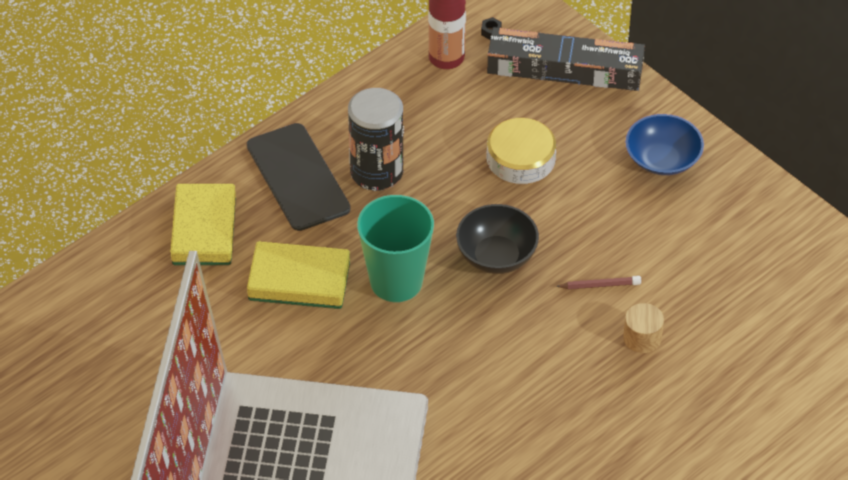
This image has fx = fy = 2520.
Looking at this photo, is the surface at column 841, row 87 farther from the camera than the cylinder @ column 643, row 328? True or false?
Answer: True.
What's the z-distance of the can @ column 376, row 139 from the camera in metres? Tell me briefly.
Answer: Roughly 3.01 metres from the viewpoint.
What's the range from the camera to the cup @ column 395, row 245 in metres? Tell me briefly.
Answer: Roughly 2.99 metres.
